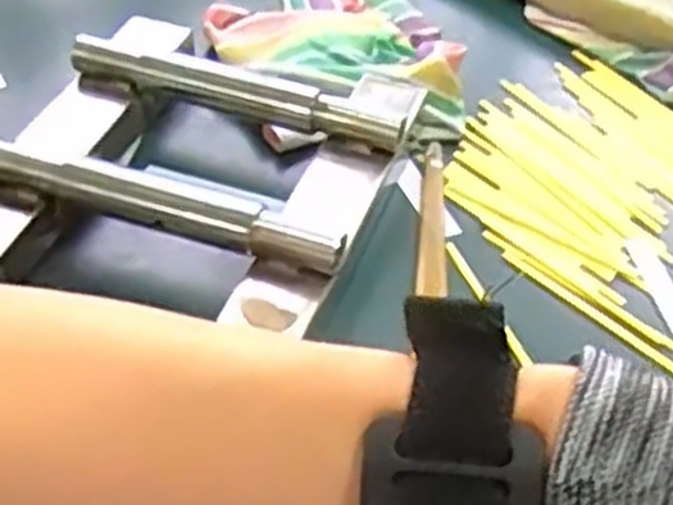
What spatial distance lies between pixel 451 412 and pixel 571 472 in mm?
26

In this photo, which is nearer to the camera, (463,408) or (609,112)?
(463,408)

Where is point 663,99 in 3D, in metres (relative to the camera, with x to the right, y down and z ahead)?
(0.199, -0.093, 0.594)

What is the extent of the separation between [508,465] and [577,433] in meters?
0.015

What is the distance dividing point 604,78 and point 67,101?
12.38 inches

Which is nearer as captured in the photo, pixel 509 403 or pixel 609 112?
pixel 509 403

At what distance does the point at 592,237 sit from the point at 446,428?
1.051 ft

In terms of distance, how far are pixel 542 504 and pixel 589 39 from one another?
48.7 centimetres

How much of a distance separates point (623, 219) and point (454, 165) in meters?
0.093

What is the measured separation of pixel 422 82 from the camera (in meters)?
0.560

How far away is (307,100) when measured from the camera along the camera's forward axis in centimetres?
50.4

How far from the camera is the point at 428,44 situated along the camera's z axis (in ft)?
1.975

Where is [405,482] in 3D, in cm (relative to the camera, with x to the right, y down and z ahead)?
(1.4, 4.6, 19.6)

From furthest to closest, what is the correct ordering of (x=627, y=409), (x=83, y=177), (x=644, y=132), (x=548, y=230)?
(x=644, y=132), (x=548, y=230), (x=83, y=177), (x=627, y=409)

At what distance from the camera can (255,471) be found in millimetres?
210

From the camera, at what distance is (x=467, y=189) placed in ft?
1.716

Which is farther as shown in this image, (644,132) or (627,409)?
(644,132)

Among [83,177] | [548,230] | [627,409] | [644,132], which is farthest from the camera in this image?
[644,132]

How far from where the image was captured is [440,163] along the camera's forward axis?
536 millimetres

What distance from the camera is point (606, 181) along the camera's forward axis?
20.85 inches

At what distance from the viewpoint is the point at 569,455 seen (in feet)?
0.621

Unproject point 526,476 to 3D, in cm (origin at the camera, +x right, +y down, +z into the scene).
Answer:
(3.7, 4.4, 19.3)

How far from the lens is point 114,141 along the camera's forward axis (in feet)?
1.684
